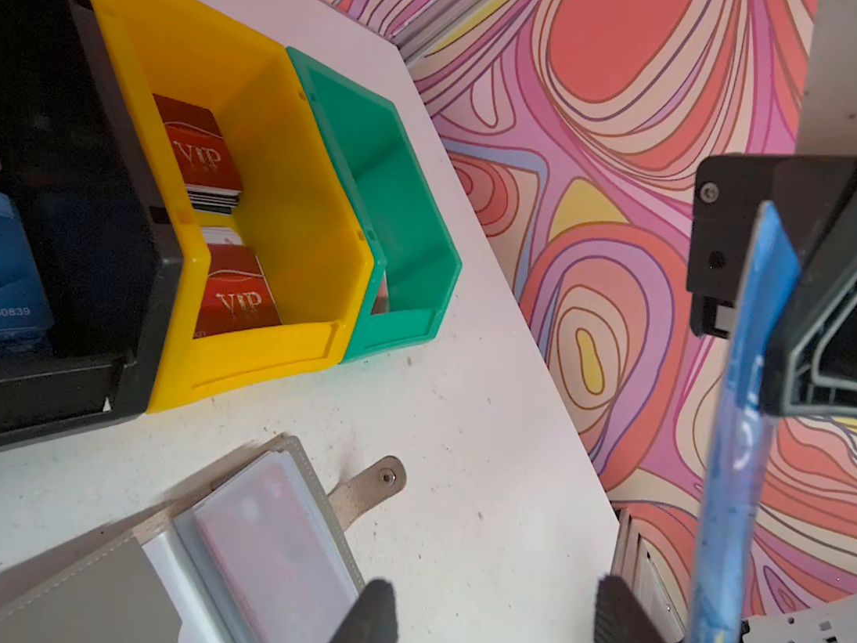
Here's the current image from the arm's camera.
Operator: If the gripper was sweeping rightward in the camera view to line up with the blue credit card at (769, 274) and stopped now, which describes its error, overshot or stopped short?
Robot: stopped short
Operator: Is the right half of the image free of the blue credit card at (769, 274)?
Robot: no
